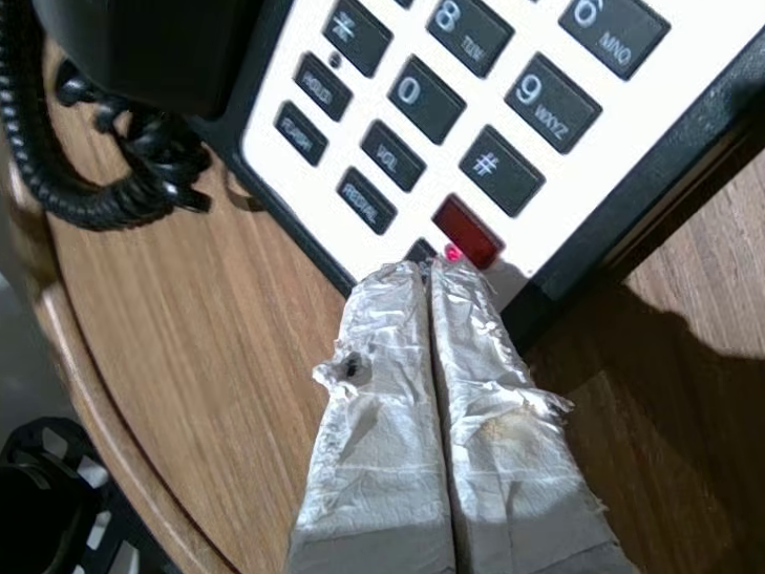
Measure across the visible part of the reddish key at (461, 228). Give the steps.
Real size ≈ 1.5 cm
Edges: (440, 206), (494, 261)
Apparent size = √((494 − 440)² + (261 − 206)²) = 77 px
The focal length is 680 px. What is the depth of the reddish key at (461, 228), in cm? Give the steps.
Depth = focal length × real size ÷ apparent size = 680 × 1.5 ÷ 77 = 13.2 cm
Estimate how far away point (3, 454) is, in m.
0.578
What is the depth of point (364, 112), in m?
0.135
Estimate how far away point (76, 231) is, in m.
0.256
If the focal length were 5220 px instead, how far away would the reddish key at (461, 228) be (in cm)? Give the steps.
Depth = focal length × real size ÷ apparent size = 5220 × 1.5 ÷ 77 = 101.7 cm
